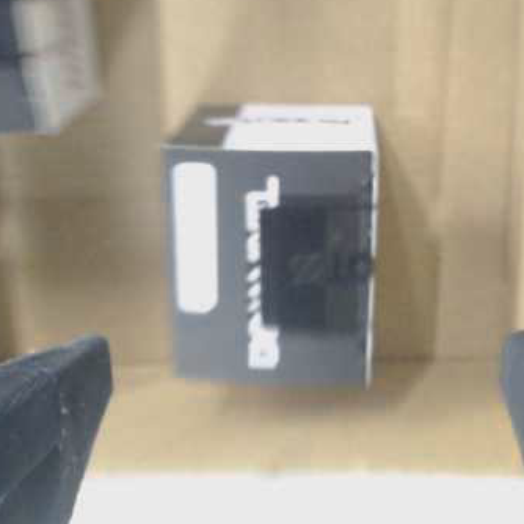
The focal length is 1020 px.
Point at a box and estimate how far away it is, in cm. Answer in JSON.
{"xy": [273, 185], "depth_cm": 24.2}
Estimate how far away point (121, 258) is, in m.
0.308
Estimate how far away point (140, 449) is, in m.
0.262
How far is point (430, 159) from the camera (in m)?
0.291
